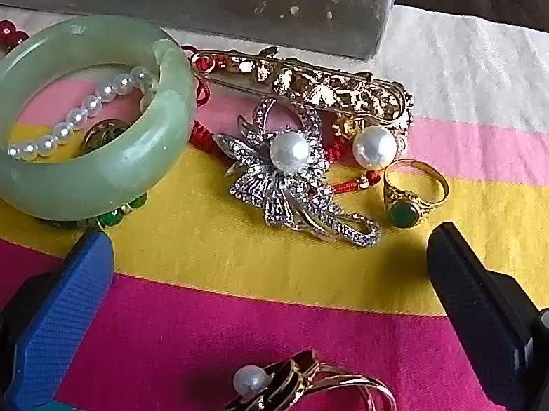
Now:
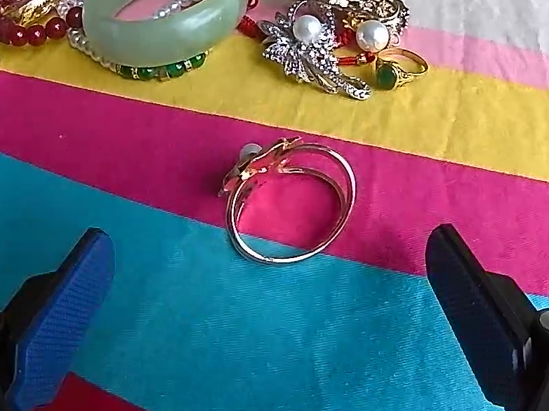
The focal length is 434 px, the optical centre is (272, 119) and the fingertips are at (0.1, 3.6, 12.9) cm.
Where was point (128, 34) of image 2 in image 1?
[36, 180]
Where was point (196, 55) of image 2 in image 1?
[137, 197]
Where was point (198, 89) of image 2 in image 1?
[143, 240]
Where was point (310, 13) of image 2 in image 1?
[288, 119]
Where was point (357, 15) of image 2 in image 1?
[351, 115]
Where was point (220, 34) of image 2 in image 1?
[166, 164]
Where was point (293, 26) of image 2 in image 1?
[268, 146]
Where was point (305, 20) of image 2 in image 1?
[288, 140]
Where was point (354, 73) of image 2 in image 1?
[356, 207]
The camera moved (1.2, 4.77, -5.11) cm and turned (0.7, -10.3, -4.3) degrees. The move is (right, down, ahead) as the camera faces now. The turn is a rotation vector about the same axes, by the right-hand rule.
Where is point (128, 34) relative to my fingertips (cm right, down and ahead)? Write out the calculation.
Same point in image 1: (36, 180)
Lens distortion: large, but it has little effect on this depth
Corrected for the turn = (36, 180) rotated by (-0.7, 10.3, 4.3) degrees = (125, 167)
Parallax in y = 167 - 34 = 133 px
Pixels from centre = 167 - 119 = 48 px
Depth = (focal length × move down - pixels from centre × move ahead) / parallax = (434 × 4.77 - 48 × (-5.11)) / 133 = (2070.18 - (-245.28)) / 133 = 2315.46 / 133 = 17.4 cm
Right of the camera ≈ -6.1 cm
Down from the camera ≈ -3.6 cm
Offset = (right, down, depth) - fingertips = (-6.1, -3.6, 17.4) - (0.1, 3.6, 12.9) = (-6.2, -7.2, 4.5) cm
Would closing now pinch that exact spot? no
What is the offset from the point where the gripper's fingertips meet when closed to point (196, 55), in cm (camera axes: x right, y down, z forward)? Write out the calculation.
Same point in image 1: (137, 197)
Lens distortion: small
Corrected for the turn = (137, 197) rotated by (-0.7, 10.3, 4.3) degrees = (213, 192)
Parallax in y = 192 - 55 = 137 px
Pixels from centre = 192 - 119 = 73 px
Depth = (focal length × move down - pixels from centre × move ahead) / parallax = (434 × 4.77 - 73 × (-5.11)) / 137 = (2070.18 - (-373.03)) / 137 = 2443.21 / 137 = 17.8 cm
Right of the camera = (x - centre x) × depth / focal length = (196 - 272) × 17.8 / 434 = -3.1 cm
Down from the camera = (y - centre y) × depth / focal length = (55 - 119) × 17.8 / 434 = -2.6 cm
Offset = (right, down, depth) - fingertips = (-3.1, -2.6, 17.8) - (0.1, 3.6, 12.9) = (-3.2, -6.2, 4.9) cm
Would closing now pinch that exact spot? no
